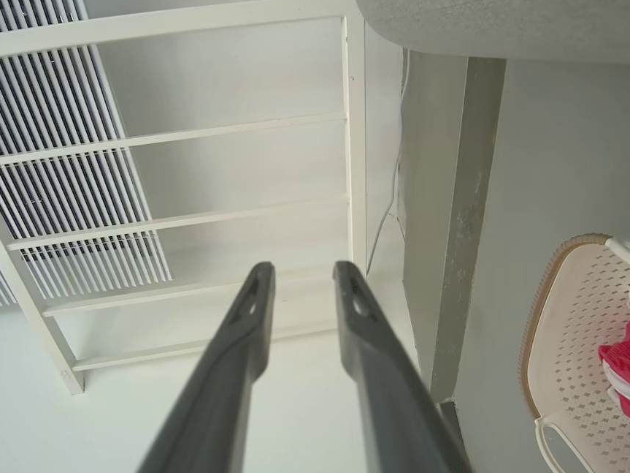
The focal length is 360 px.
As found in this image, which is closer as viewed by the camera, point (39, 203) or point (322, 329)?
point (39, 203)

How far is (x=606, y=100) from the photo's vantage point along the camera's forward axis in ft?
1.543

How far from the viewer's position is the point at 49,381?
985 millimetres

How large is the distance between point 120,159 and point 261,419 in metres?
0.777

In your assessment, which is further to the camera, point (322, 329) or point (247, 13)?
point (322, 329)

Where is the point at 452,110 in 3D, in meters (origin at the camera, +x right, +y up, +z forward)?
(0.269, 0.246, 0.715)

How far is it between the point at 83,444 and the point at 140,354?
29.7 cm

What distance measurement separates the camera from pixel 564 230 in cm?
57.0

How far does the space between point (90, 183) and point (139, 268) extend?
0.817ft

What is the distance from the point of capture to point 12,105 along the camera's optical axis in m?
0.690

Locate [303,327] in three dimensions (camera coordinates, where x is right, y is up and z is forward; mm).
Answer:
(-33, -265, 1038)

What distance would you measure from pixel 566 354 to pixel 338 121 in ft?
2.474

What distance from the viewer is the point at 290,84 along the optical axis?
3.115 ft

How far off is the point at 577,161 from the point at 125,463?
1224 mm

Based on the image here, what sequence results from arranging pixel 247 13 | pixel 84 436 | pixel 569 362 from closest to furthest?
pixel 569 362, pixel 247 13, pixel 84 436

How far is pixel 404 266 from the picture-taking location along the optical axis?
1119mm

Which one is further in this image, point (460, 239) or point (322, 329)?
point (322, 329)

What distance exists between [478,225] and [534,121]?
0.252 m

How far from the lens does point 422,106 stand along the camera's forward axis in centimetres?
84.7

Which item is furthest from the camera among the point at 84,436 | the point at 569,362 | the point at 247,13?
the point at 84,436

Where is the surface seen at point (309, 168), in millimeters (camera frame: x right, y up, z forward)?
(-14, 200, 1059)

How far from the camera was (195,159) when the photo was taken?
992 mm

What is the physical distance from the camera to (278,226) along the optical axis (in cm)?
112.9
